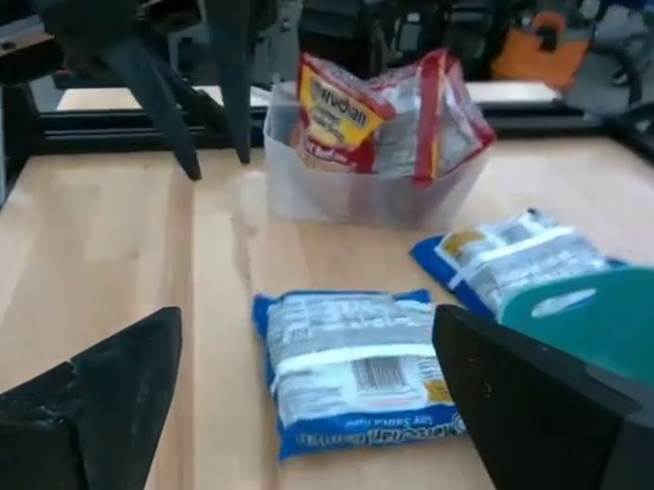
**Pick right or left: which side of the teal bin at <613, 315> is the blue soy-sauce Maruchan packet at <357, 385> on in the image?
a. right
b. left**
b. left

**Can you tell me whether moving the gripper 30 cm forward would leave its fingertips short of the teal bin at <613, 315>?
a. Yes
b. No**
b. No

**down or up in the image to keep the gripper away from the blue soy-sauce Maruchan packet?
a. up
b. down**
a. up

